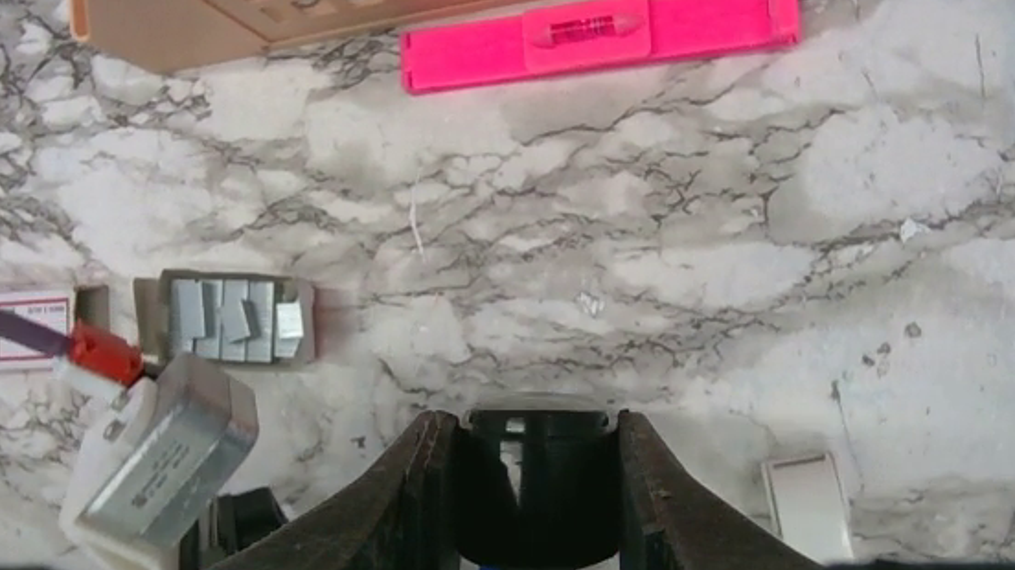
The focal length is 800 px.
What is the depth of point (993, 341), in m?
0.29
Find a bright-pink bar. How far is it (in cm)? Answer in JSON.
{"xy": [738, 17], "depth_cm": 29.6}
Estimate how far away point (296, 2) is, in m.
0.32
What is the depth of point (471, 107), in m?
0.33
